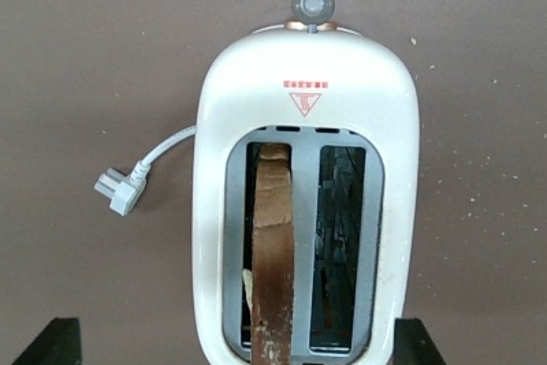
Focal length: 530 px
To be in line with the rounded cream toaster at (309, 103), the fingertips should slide 3 cm right.
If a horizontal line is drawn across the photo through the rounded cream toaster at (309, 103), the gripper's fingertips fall below it.
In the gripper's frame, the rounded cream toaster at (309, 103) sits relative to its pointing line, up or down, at 7 cm up.
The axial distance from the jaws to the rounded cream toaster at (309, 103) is 13 cm.
